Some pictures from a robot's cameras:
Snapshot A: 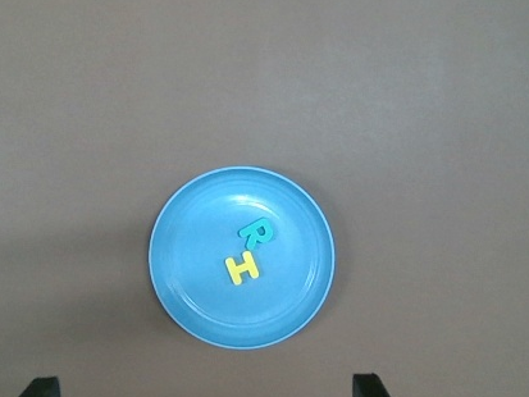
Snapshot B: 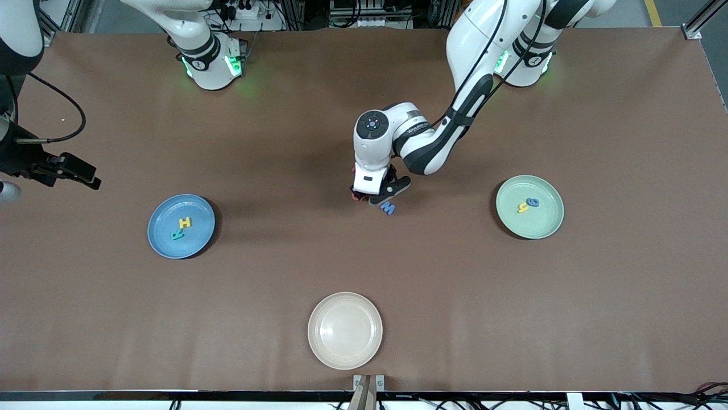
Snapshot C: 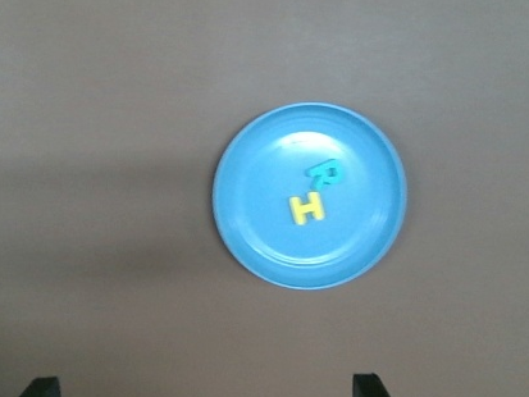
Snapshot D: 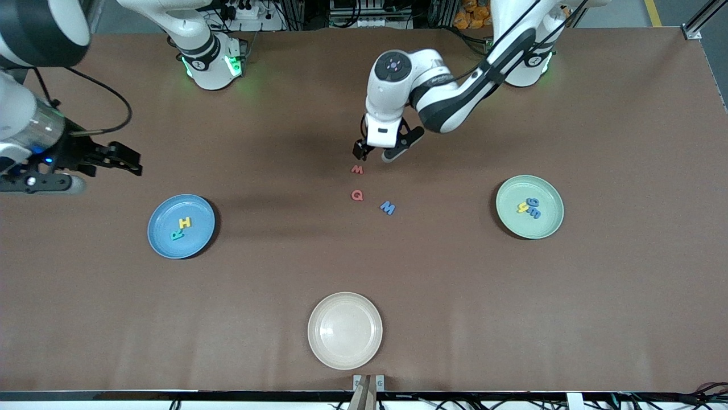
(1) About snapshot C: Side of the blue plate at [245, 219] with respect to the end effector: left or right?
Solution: Confirmed: right.
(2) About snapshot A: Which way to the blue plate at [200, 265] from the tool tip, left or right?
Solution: From what I can see, left.
